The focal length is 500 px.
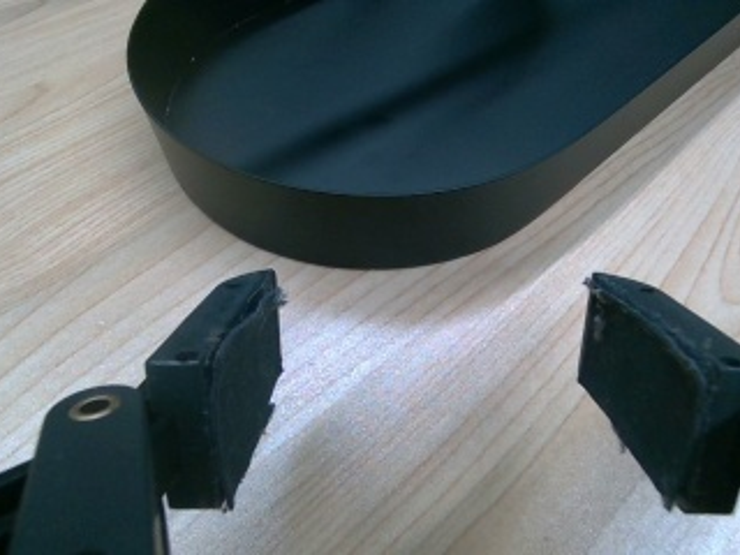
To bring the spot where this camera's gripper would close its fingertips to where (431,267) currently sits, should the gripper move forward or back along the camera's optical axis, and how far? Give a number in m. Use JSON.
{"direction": "forward", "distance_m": 0.031}

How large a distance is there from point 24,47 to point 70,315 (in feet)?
0.457

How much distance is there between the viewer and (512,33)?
208 millimetres

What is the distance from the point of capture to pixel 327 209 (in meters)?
0.123

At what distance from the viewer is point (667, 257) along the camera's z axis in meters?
0.145

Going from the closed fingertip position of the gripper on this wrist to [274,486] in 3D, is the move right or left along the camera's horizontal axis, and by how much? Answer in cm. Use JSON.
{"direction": "left", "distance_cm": 3.4}

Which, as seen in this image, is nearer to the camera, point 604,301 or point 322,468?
point 604,301

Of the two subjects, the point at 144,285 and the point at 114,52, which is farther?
the point at 114,52

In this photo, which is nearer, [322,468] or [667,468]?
[667,468]

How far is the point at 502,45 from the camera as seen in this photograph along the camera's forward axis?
0.668ft

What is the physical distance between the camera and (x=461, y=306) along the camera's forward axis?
137mm

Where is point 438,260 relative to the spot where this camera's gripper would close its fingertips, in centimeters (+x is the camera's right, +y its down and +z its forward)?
(0.7, -1.2, 2.9)

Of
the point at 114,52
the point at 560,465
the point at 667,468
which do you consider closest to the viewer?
the point at 667,468

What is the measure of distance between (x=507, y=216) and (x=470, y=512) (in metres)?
0.075

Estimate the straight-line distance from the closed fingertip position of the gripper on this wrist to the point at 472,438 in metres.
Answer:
0.032

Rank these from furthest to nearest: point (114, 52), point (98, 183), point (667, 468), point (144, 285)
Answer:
point (114, 52) → point (98, 183) → point (144, 285) → point (667, 468)

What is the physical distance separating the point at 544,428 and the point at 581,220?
0.068m

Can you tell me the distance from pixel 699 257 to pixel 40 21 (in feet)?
0.884

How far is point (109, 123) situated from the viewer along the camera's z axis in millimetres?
180

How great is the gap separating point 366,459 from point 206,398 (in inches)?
2.25

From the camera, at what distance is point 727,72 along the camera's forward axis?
194 millimetres

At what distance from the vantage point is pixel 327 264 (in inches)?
5.63

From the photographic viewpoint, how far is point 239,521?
0.108 metres

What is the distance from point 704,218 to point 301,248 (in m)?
0.124

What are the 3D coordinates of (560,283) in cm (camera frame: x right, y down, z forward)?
(5.4, 0.2, 14.0)

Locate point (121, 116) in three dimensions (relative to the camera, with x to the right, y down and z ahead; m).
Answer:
(-0.089, -0.058, 0.182)

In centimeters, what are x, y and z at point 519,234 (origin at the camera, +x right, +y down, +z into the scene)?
(4.5, -1.3, 15.0)
